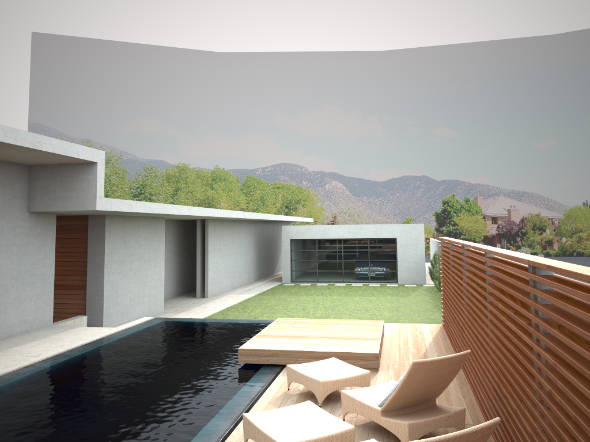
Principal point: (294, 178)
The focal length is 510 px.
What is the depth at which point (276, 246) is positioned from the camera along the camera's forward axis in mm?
30322

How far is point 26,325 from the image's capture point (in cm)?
987

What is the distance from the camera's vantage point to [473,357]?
5845 mm

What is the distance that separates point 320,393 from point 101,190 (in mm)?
6293

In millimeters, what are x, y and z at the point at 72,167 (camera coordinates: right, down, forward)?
(-4316, -205, 9895)

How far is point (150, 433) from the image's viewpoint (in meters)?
4.94

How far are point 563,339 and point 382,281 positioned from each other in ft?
72.1

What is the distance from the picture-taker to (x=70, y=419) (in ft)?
17.4

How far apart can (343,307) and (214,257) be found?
234 inches

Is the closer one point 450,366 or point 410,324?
point 450,366

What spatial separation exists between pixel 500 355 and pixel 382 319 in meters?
10.4

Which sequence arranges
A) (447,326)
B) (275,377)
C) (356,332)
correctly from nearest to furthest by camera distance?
(275,377) → (356,332) → (447,326)

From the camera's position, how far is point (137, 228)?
46.6 feet

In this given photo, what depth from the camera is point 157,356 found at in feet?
26.0

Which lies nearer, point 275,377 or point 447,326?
point 275,377

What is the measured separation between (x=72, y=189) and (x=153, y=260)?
5666mm

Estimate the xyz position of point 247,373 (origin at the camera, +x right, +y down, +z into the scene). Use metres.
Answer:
(-0.65, 2.66, 6.92)

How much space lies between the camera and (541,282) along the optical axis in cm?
292

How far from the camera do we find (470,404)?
559 cm

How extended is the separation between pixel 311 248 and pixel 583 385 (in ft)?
74.2

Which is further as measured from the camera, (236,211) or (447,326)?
(236,211)

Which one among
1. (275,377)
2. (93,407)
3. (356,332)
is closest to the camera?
(93,407)

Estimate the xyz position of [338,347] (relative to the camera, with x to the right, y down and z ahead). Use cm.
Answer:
(62, 243, 728)
